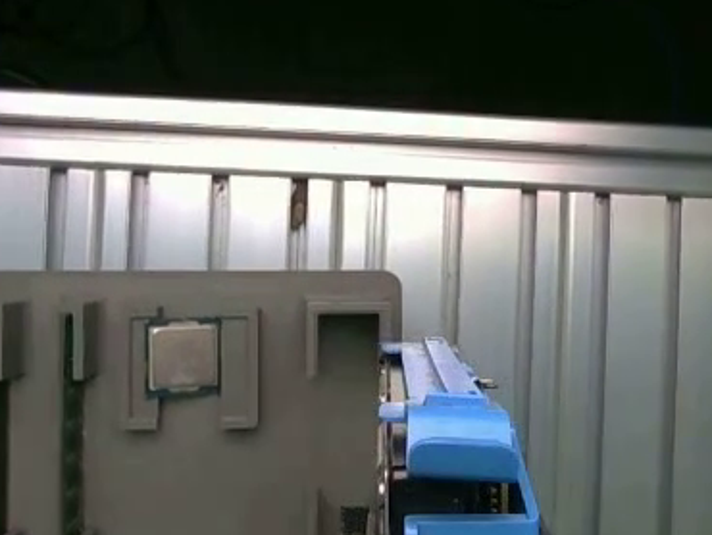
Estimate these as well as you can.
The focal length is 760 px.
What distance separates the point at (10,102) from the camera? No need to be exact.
Approximately 38 centimeters.
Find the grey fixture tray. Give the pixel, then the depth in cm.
(170,526), 38 centimeters
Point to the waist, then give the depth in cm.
Waist not visible.
